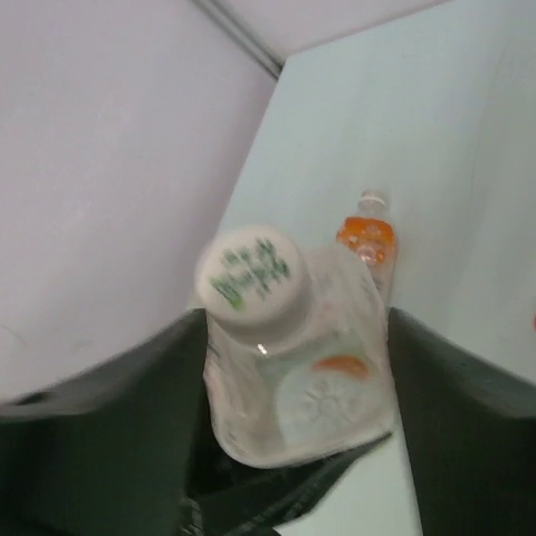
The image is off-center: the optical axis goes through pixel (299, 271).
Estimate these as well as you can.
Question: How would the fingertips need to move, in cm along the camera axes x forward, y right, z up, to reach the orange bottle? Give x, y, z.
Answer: (32.1, 7.2, 5.9)

